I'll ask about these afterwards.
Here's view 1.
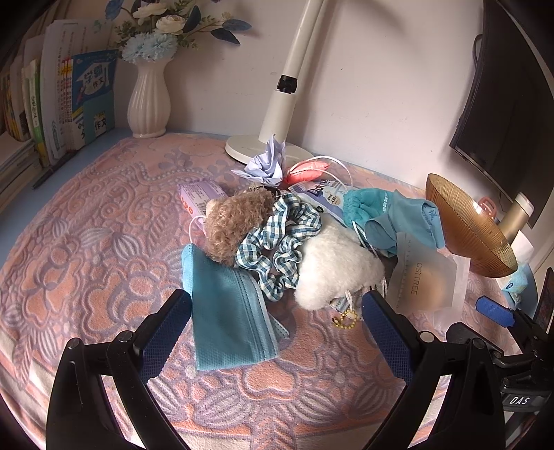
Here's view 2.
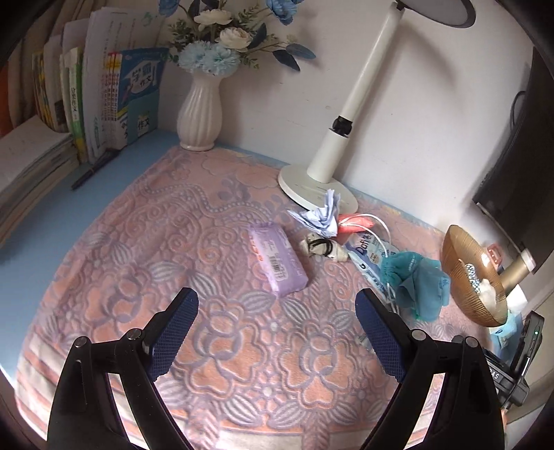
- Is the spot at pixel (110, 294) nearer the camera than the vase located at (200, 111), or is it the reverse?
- the spot at pixel (110, 294)
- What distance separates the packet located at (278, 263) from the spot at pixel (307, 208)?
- 13.1 centimetres
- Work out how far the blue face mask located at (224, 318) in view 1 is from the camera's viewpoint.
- 10.8 centimetres
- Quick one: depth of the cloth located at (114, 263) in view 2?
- 17.1 centimetres
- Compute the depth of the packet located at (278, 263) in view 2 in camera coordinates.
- 21.9 centimetres
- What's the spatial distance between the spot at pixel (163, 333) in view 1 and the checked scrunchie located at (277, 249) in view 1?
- 9.7 centimetres
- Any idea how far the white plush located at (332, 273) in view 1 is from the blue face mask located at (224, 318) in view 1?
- 7.7 centimetres
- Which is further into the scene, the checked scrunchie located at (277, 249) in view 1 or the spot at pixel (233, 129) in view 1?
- the spot at pixel (233, 129) in view 1
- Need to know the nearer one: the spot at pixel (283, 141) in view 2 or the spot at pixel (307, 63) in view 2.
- the spot at pixel (307, 63) in view 2
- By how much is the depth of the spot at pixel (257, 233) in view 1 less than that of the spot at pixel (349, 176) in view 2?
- 31.4 centimetres
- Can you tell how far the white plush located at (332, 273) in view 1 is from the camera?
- 14.1 centimetres
